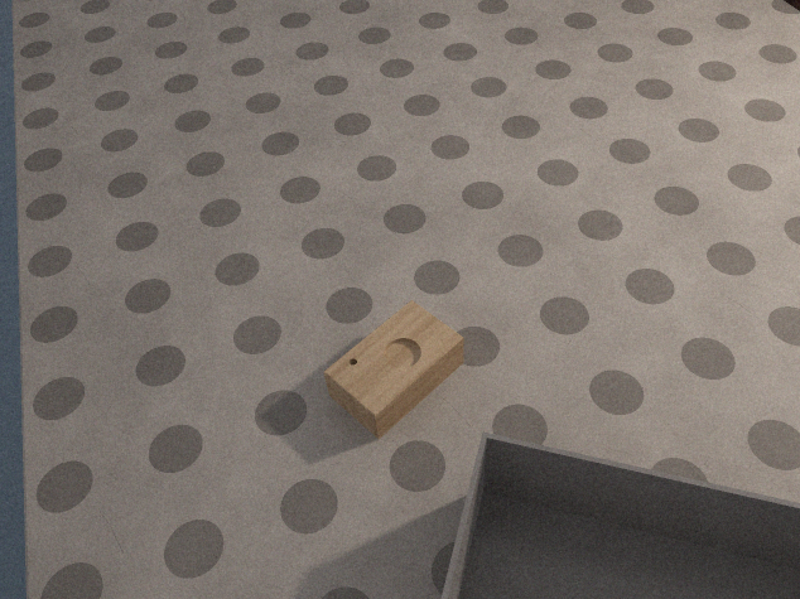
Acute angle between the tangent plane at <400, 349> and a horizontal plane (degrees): 1
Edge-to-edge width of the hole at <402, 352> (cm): 2
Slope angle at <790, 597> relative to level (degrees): 0
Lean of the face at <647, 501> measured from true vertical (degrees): 0
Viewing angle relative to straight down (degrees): 40
